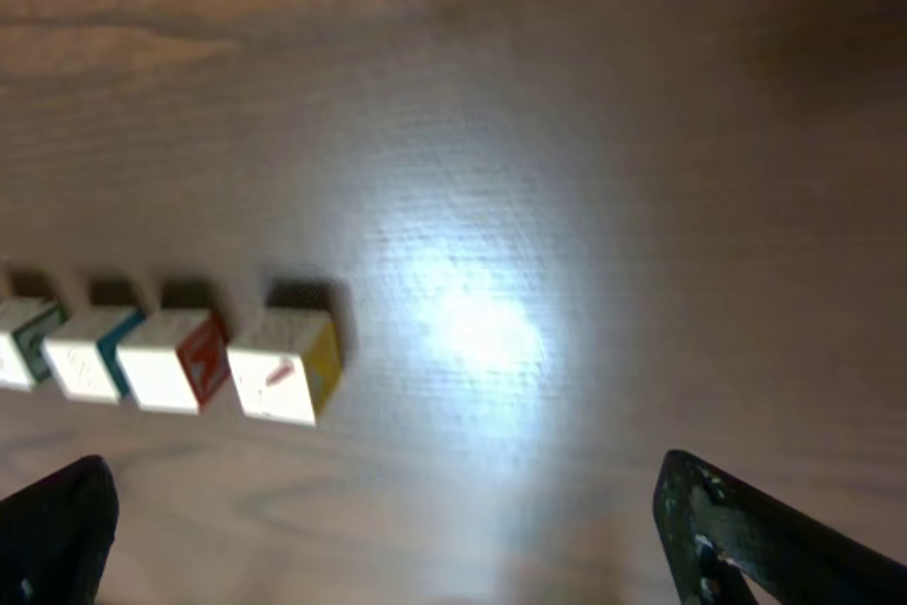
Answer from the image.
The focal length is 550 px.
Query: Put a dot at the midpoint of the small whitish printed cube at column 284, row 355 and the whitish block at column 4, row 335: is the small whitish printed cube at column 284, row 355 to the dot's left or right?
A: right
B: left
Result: A
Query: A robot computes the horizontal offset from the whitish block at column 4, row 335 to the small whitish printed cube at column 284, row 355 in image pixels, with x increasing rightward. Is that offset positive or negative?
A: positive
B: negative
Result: A
